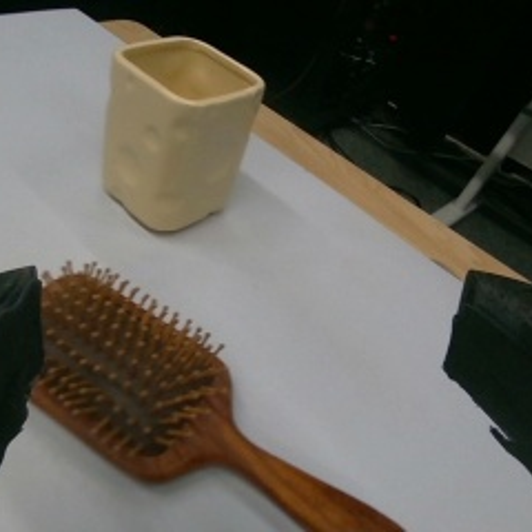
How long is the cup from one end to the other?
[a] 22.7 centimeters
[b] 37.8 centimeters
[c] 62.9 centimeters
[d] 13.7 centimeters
d
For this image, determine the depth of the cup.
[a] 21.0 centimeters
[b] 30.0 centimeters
b
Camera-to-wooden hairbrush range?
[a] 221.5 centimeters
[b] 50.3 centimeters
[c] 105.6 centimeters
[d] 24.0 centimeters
d
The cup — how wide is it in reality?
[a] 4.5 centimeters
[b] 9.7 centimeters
b
